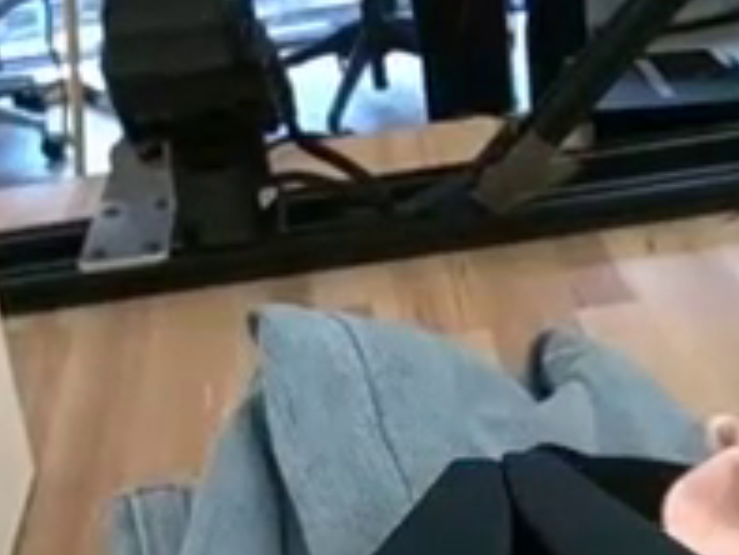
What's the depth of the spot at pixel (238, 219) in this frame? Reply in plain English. Looks like 0.684 metres.
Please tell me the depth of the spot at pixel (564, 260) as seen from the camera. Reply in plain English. 0.678 metres from the camera.
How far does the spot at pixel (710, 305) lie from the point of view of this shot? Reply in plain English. The spot at pixel (710, 305) sits about 0.616 metres away.
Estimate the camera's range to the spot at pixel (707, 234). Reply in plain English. Looks like 0.685 metres.
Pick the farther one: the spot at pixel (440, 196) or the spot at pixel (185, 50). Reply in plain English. I'd go with the spot at pixel (440, 196).
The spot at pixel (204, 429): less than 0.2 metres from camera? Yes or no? No
